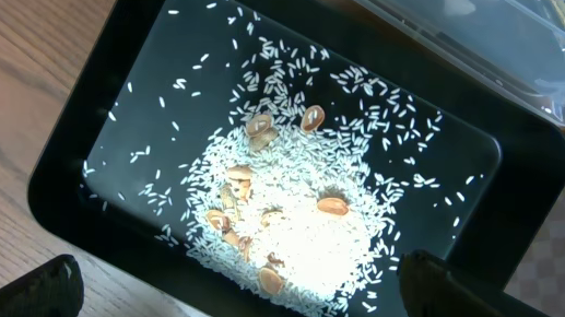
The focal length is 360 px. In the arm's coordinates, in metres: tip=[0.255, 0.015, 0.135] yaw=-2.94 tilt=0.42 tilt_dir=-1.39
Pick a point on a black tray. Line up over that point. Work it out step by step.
Black tray: at (530, 177)
Spot straight below the gripper: (234, 189)
Offset right in the image ≈ 0.180 m
Offset up in the image ≈ 0.012 m
Image right, in the arm's axes = (cos(yaw), sin(yaw)) = (cos(-2.94), sin(-2.94)) = (-0.980, -0.200)
Image up, in the arm's axes = (-sin(yaw), cos(yaw)) = (0.200, -0.980)
Move = offset right * image right + offset up * image up = 0.180 * (-0.980, -0.200) + 0.012 * (0.200, -0.980) = (-0.174, -0.048) m
Target = tip + move = (0.255, 0.015) + (-0.174, -0.048) = (0.081, -0.033) m
Distance to move = sqrt((-0.174)^2 + (-0.048)^2) = 0.180 m
Already lined up (within 0.02 m)? 0.180 >= 0.02, so no
